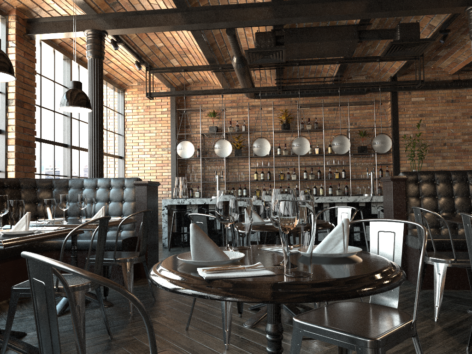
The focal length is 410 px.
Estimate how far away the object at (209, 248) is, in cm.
140.2
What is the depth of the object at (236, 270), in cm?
120.4
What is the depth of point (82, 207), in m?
3.804
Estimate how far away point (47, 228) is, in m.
2.862
